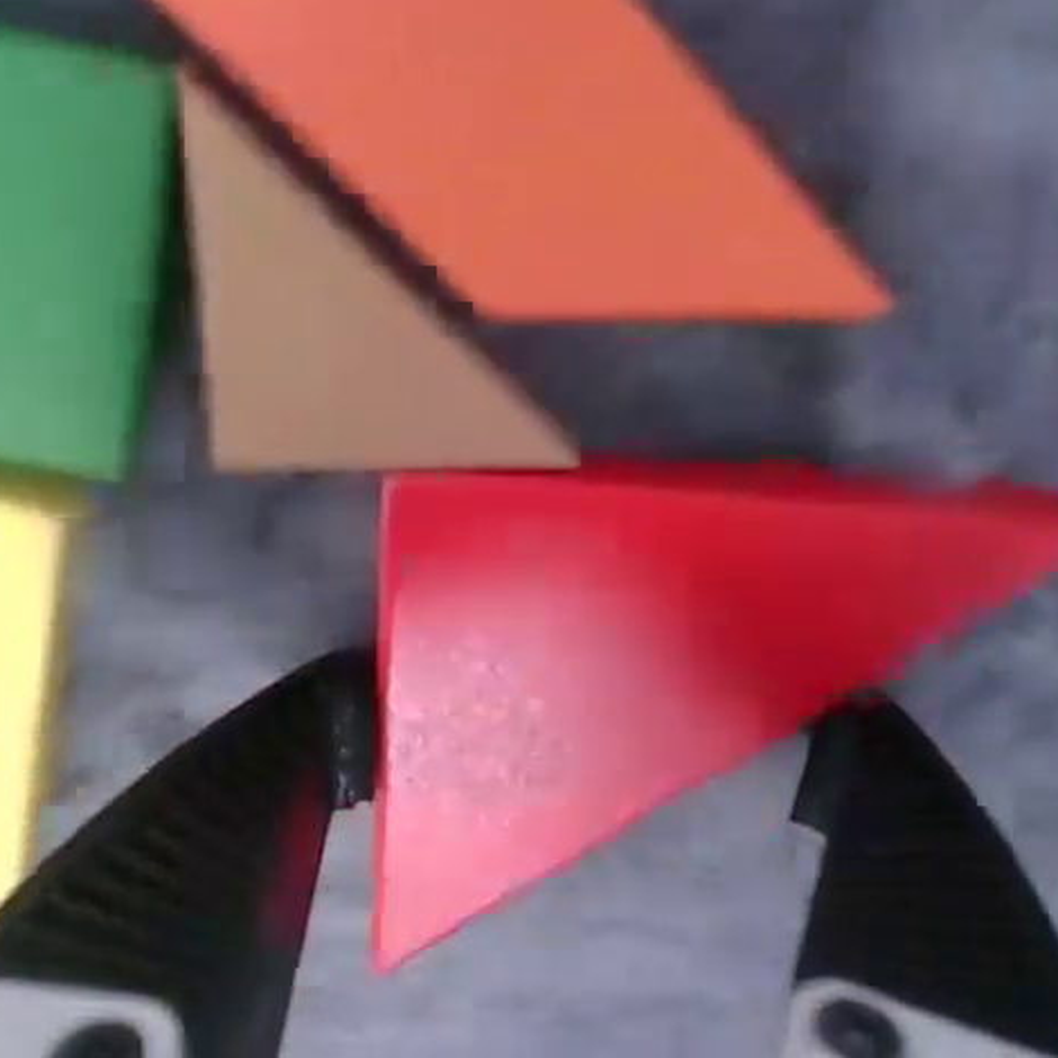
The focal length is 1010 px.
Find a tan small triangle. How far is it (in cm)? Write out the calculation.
Location: (314, 352)
Opposite edges: (207, 441), (383, 260)
Apparent size = √((383 - 207)² + (441 - 260)²) = 252 px
True size ≈ 2.5 cm
Distance = focal length × true size / apparent size = 1010 × 2.5 / 252 = 10.0 cm
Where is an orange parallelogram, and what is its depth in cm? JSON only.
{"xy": [507, 138], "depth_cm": 8.7}
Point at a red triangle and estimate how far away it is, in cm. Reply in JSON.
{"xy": [617, 631], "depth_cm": 11.1}
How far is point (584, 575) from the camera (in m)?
0.108
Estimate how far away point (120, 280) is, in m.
0.094
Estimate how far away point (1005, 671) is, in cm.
12.9
